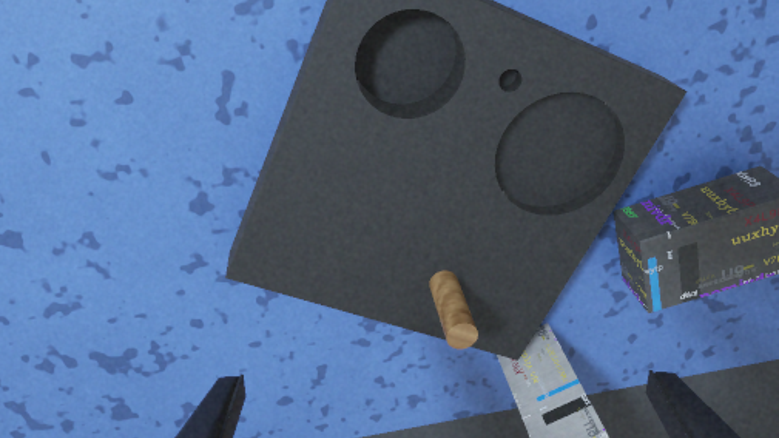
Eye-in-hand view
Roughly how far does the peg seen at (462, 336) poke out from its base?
3.5 cm
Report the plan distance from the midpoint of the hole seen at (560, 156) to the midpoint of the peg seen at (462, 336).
7.0 cm
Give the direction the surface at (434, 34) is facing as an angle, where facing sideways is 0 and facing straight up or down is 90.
90 degrees
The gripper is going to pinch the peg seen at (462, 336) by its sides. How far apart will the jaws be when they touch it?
1.2 cm
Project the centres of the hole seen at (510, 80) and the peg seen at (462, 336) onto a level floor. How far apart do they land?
8.9 cm
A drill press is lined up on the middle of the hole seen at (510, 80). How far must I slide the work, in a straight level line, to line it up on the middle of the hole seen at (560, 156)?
3.8 cm
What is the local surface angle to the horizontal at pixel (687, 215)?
90 degrees
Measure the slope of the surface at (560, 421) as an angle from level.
90 degrees
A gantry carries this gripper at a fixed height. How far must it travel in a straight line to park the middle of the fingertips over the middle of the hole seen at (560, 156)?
6.8 cm
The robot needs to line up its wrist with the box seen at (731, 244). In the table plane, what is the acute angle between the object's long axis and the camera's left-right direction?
16 degrees
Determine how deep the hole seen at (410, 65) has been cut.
1.6 cm
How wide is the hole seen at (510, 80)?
0.9 cm
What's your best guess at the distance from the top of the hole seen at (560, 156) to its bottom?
0.8 cm
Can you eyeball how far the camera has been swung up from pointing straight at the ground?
30 degrees
